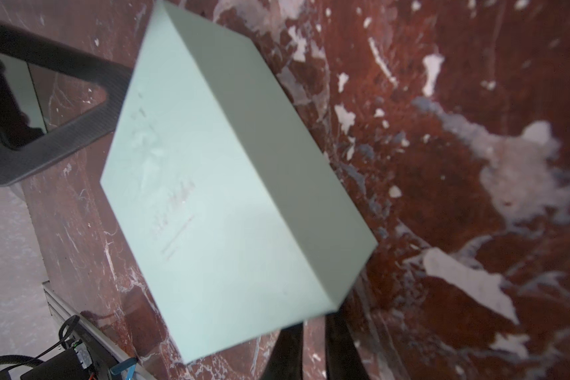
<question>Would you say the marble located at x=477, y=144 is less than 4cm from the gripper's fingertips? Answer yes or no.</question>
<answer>no</answer>
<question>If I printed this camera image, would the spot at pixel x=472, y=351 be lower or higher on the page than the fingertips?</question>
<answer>lower</answer>
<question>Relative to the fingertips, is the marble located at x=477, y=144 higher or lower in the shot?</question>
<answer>higher</answer>
